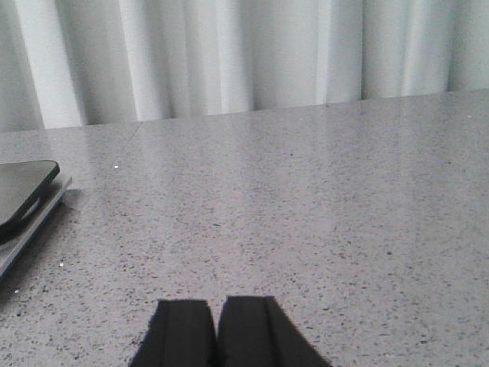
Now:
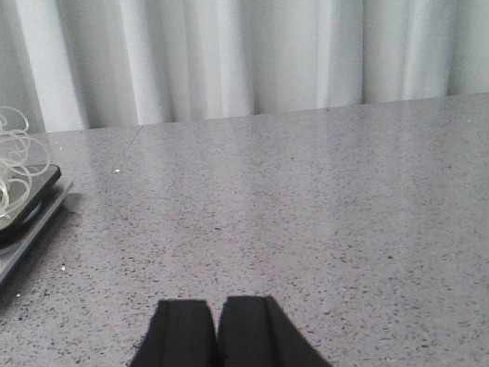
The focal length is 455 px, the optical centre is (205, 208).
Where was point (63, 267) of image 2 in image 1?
[61, 263]
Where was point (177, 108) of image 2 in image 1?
[176, 105]
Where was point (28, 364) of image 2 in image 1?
[26, 360]
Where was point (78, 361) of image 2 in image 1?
[76, 357]
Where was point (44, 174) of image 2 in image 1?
[43, 170]
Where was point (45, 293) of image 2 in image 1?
[44, 289]
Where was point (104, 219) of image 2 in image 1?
[102, 215]
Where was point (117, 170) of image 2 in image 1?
[115, 166]
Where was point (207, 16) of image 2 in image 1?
[207, 11]
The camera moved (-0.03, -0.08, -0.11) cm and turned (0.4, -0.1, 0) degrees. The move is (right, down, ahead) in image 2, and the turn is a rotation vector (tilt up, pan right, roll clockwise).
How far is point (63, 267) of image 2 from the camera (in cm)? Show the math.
In image 1: (61, 263)
Lens distortion: small
Corrected for the turn = (61, 263) rotated by (-0.4, 0.1, 0) degrees = (62, 266)
Parallax in x = 62 - 63 = -1 px, too small to triangulate
Depth ~ 33.3 cm
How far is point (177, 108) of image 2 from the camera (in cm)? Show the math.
In image 1: (176, 105)
Lens distortion: small
Corrected for the turn = (176, 105) rotated by (-0.4, 0.1, 0) degrees = (177, 108)
Parallax in x = 177 - 177 = 0 px, too small to triangulate
Depth ~ 70.7 cm
